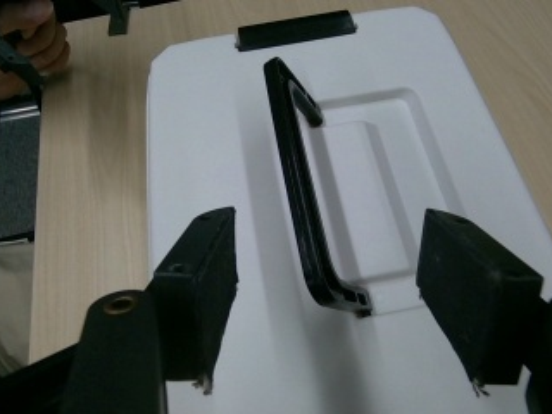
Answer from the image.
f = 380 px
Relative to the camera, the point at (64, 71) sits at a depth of 0.42 m.
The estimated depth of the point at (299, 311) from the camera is 0.15 m.
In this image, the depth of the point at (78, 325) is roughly 0.30 m.
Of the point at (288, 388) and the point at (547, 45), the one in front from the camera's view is the point at (288, 388).
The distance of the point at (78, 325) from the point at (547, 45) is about 0.53 m.
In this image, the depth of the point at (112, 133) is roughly 0.38 m.
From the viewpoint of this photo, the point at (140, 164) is 0.36 m away.
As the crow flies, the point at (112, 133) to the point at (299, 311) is 0.31 m.
